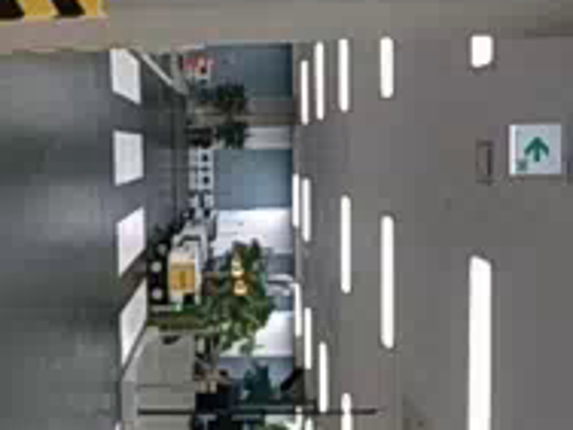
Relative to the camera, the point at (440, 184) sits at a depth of 16.2 ft.
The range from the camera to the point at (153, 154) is 31.2 ft.
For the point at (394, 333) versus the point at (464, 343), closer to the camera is the point at (464, 343).
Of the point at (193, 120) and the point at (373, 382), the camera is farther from the point at (193, 120).
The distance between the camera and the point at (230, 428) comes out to 45.2 ft.
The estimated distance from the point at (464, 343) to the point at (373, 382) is 9.8 ft.
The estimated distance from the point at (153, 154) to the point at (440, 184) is 18.2 ft.
